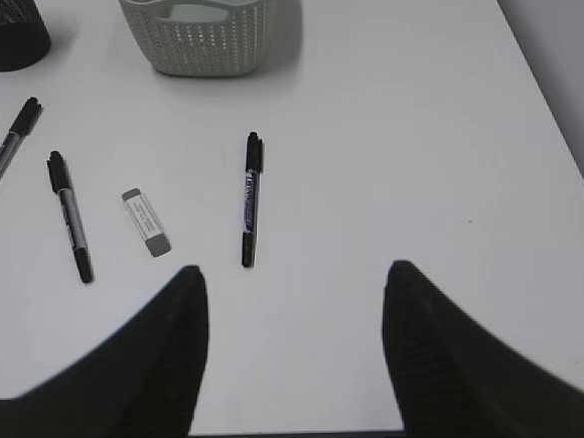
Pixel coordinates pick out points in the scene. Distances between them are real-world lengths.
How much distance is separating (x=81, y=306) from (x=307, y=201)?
0.189 m

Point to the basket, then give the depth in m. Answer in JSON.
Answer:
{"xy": [200, 24], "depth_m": 0.444}

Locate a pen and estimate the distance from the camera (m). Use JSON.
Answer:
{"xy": [250, 198], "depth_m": 0.408}

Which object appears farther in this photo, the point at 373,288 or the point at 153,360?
the point at 373,288

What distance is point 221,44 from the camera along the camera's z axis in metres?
0.466

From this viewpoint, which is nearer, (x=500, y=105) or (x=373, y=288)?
(x=373, y=288)

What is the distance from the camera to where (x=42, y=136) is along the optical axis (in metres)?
0.462

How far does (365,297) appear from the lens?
0.365 metres

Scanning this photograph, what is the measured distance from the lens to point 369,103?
1.603ft

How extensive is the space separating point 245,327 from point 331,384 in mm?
71

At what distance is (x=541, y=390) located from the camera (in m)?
0.070

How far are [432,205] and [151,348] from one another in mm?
360

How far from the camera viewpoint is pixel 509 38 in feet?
1.801

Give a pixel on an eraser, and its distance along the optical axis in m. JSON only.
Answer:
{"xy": [145, 222], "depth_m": 0.391}

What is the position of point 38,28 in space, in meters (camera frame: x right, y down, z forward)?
(-0.262, -0.197, 0.514)

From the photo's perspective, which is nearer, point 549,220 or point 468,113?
point 549,220

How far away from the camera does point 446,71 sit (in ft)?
1.694

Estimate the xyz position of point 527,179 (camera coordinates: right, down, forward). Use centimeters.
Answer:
(20.6, -3.4, 43.0)

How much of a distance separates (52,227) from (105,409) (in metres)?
0.375

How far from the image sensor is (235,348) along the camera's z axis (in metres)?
0.344
